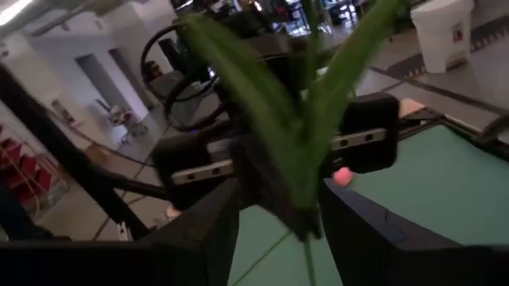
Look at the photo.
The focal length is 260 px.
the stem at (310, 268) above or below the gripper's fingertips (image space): below
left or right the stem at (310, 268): right
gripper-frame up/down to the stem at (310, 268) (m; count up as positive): -0.27
